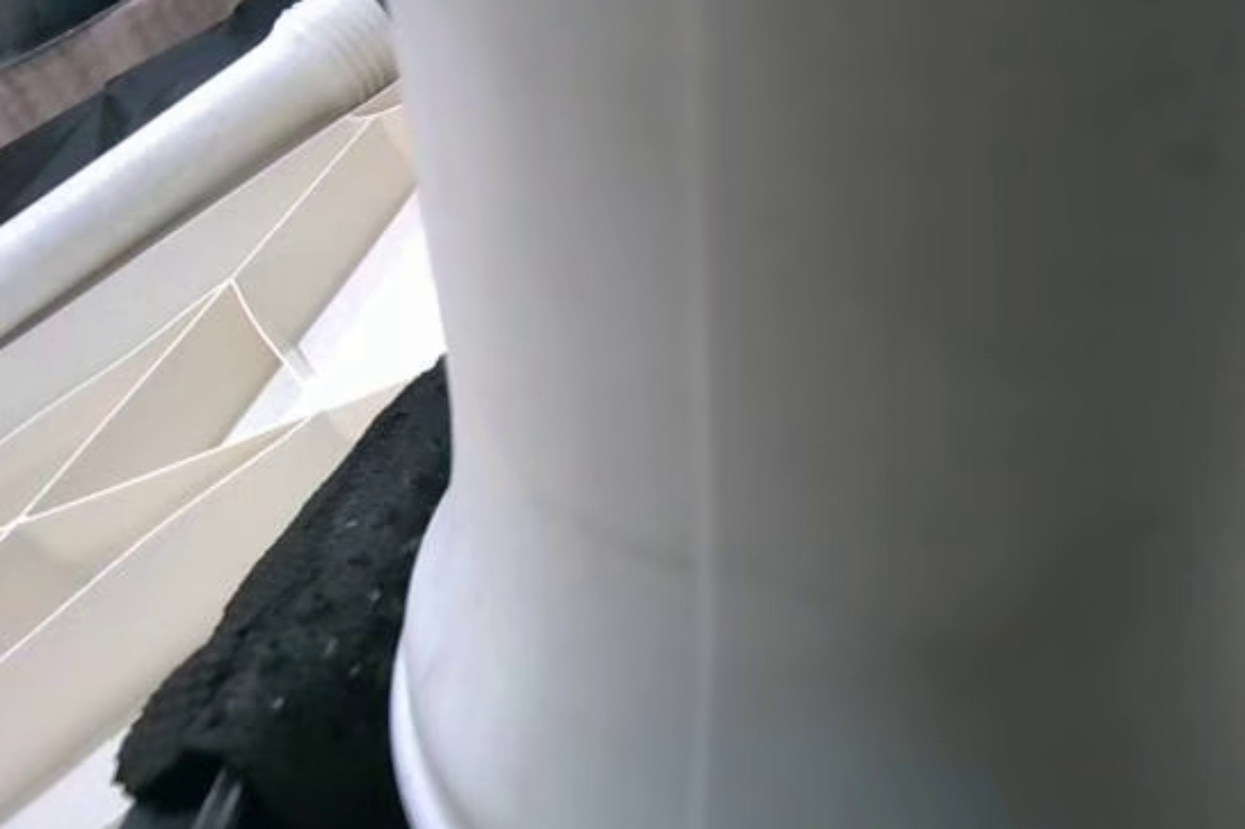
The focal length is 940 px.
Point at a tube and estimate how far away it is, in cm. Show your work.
Position in the image: (325, 58)
Endpoints: (138, 132), (191, 211)
Apparent size = √((191 - 138)² + (211 - 132)²) = 95 px
Real size ≈ 3.4 cm
Depth = focal length · real size / apparent size = 940 · 3.4 / 95 = 33.6 cm
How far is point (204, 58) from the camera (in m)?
0.616
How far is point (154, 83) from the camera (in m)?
0.614
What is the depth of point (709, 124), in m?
0.044
